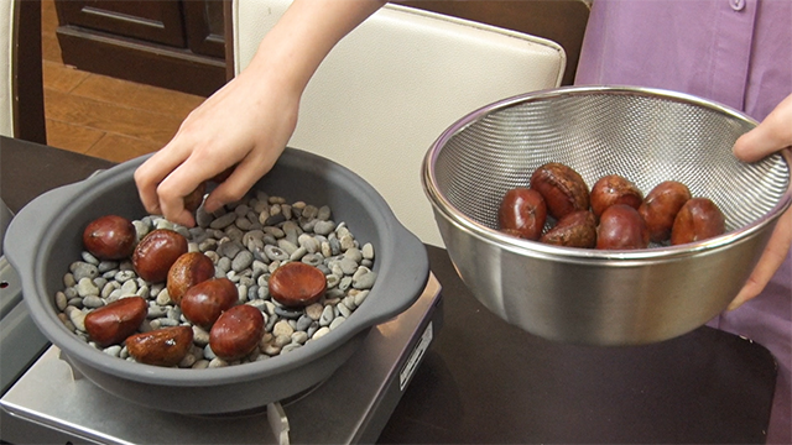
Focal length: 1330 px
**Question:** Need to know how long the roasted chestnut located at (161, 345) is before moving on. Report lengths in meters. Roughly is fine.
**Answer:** About 0.04 m, I think.

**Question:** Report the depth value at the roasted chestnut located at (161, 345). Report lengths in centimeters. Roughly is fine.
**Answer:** 81 cm or so.

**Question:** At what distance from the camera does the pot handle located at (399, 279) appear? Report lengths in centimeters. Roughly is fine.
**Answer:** Close to 83 cm.

